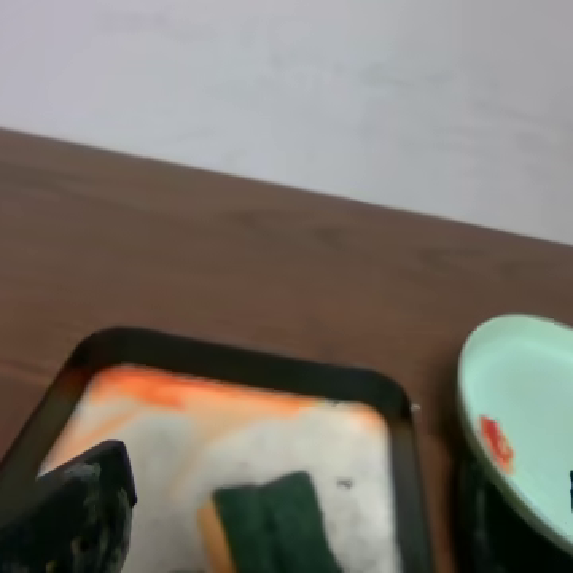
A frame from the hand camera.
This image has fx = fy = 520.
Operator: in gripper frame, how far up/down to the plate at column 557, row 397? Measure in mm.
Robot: 163 millimetres down
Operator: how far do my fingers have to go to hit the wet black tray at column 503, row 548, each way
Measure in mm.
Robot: 79 millimetres to the right / 170 millimetres down / 112 millimetres forward
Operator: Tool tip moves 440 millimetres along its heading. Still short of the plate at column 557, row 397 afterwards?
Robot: no
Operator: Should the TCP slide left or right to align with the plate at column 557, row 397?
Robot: right
